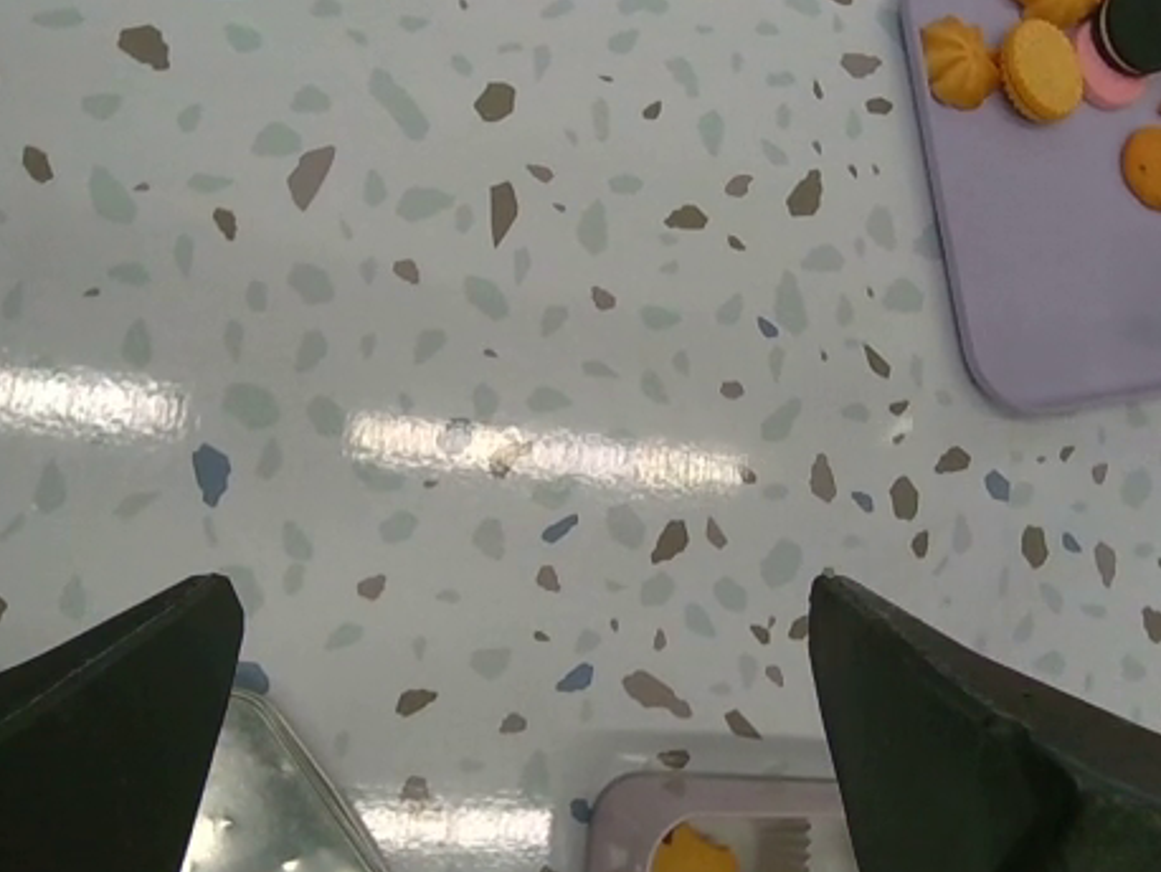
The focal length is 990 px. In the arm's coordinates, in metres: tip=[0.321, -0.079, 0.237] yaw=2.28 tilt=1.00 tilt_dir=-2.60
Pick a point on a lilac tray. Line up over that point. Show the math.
Lilac tray: pixel (1073, 277)
Where the gripper would land: (381, 576)
Offset right in the picture ≈ 0.318 m
Offset up in the picture ≈ 0.140 m
Picture right, in the arm's axes = (cos(yaw), sin(yaw)) = (cos(2.28), sin(2.28)) = (-0.651, 0.759)
Picture up, in the arm's axes = (-sin(yaw), cos(yaw)) = (-0.759, -0.651)
Move = offset right · picture right + offset up · picture up = 0.318 · (-0.651, 0.759) + 0.140 · (-0.759, -0.651) = (-0.313, 0.150) m
New position = tip + move = (0.321, -0.079) + (-0.313, 0.150) = (0.008, 0.071) m
Length of the move = √((-0.313)² + 0.150²) = 0.347 m
Lined up before moving (within 0.02 m)? 0.347 ≥ 0.02, so no
